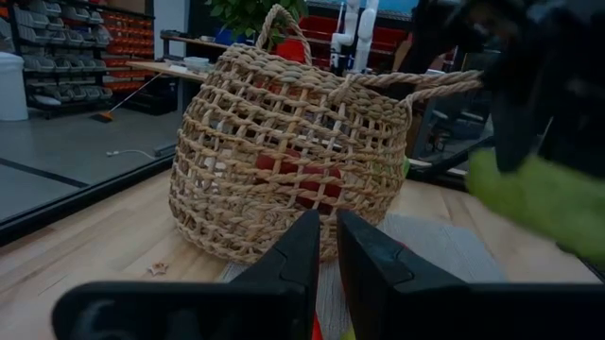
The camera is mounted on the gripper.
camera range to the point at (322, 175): 28.0 centimetres
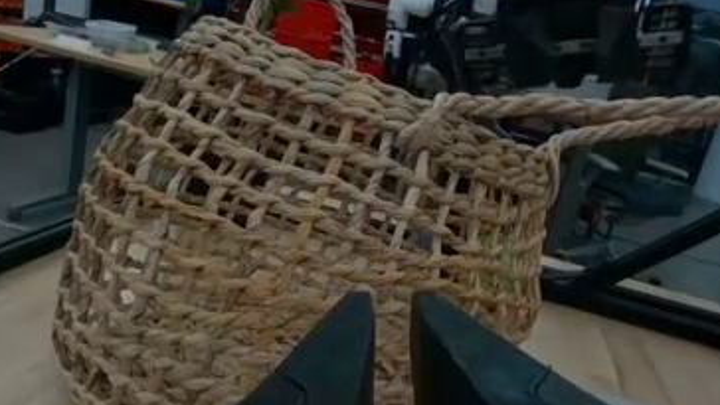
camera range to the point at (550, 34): 51.2 centimetres
